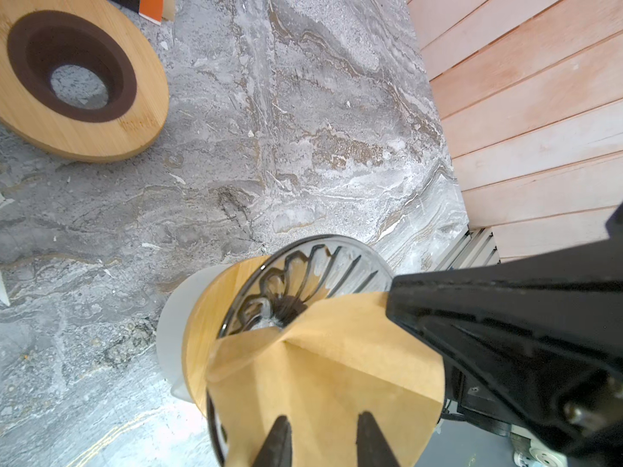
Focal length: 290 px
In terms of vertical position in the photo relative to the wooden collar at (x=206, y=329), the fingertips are further down.
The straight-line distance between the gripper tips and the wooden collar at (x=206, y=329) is 8.4cm.
